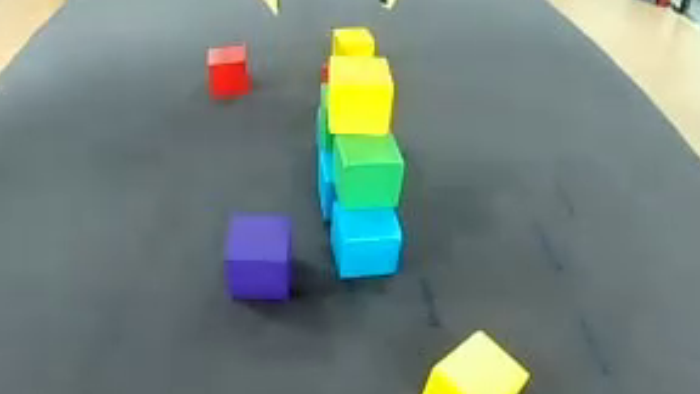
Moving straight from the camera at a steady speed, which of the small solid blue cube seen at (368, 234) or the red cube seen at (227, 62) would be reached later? the red cube
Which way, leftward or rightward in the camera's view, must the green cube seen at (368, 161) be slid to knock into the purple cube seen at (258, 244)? leftward
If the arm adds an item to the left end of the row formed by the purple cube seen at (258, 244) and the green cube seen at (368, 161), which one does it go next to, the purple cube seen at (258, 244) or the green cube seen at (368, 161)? the purple cube
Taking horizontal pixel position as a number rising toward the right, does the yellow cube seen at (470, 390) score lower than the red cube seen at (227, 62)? no
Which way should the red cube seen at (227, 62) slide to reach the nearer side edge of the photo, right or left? left
